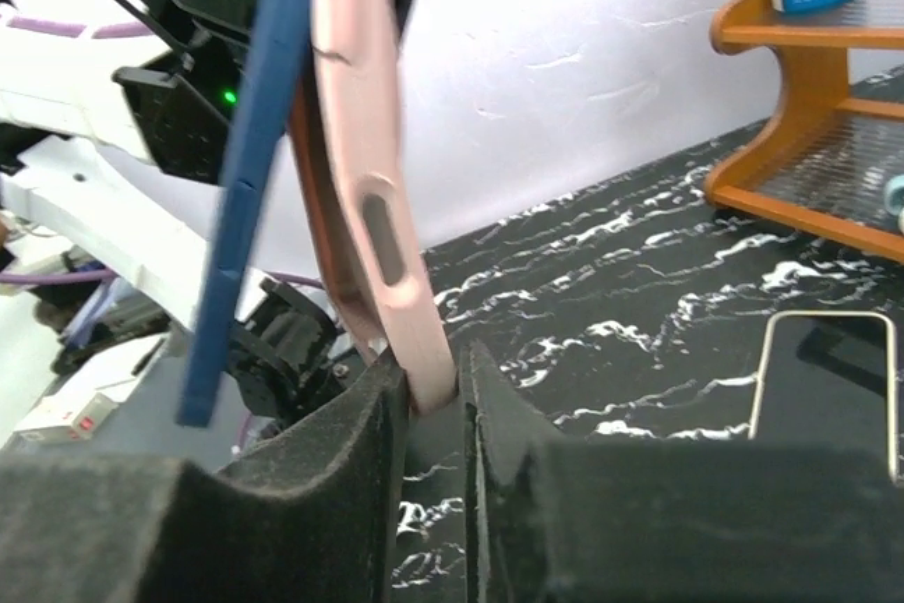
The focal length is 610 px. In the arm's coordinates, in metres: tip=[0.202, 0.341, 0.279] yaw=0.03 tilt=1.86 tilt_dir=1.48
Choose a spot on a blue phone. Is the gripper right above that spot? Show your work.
Blue phone: at (239, 151)
Where the gripper would land: below the image
Error right in the image ≈ -0.008 m
Error up in the image ≈ -0.018 m, ignoring height (the point only appears above the landing spot because of the viewpoint)
Image right, in the arm's axes = (cos(yaw), sin(yaw)) = (cos(0.03), sin(0.03)) = (1.000, 0.030)
Image up, in the arm's axes = (-sin(yaw), cos(yaw)) = (-0.030, 1.000)
Move = error right × image right + error up × image up = -0.008 × (1.000, 0.030) + (-0.018) × (-0.030, 1.000) = (-0.007, -0.018) m
New position = tip + move = (0.202, 0.341) + (-0.007, -0.018) = (0.195, 0.323) m
Length of the move = √((-0.007)² + (-0.018)²) = 0.019 m
Lined up (within 0.02 m)? 0.019 < 0.02, so yes
